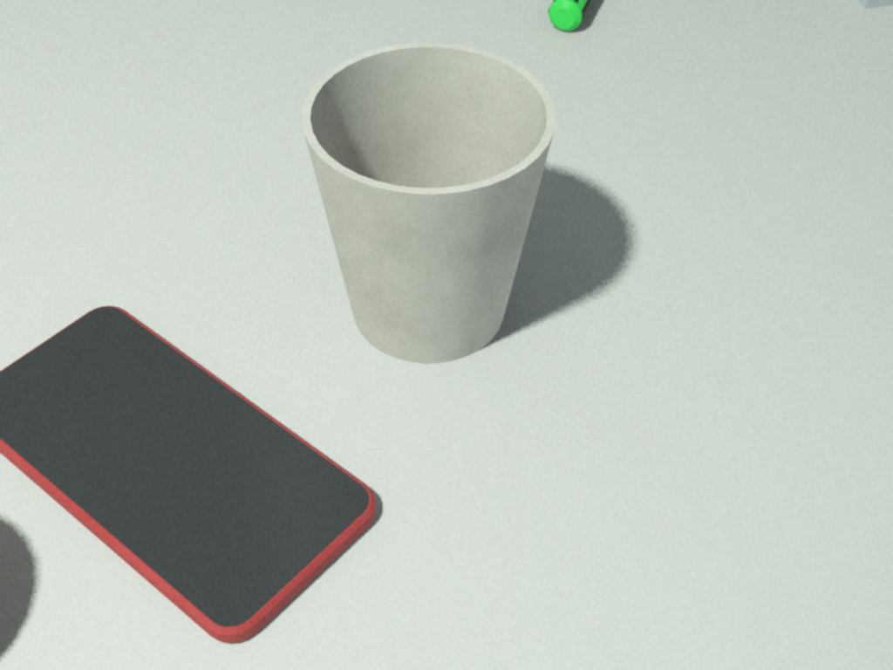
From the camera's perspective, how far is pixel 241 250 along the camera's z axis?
0.485 m

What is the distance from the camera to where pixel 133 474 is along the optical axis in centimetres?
39.4

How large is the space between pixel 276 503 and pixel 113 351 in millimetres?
97

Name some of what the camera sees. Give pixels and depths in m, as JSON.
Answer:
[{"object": "cup", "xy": [428, 239], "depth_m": 0.382}]

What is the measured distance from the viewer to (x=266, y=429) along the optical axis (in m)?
0.408

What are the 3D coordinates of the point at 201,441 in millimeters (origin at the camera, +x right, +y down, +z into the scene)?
(-87, 38, 404)

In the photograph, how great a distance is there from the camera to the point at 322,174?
1.260 feet

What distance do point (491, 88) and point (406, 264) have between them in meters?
0.080

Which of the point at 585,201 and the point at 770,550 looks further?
the point at 585,201

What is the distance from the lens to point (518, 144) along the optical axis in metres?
0.424

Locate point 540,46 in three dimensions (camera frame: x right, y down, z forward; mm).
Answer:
(49, -150, 595)

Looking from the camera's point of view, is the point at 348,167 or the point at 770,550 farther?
the point at 348,167

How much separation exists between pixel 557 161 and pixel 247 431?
0.207 meters

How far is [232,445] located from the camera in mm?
403

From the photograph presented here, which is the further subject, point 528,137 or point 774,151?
point 774,151

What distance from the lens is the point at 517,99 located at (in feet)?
1.367

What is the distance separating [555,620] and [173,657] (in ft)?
0.396

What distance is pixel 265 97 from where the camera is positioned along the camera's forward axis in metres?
0.561
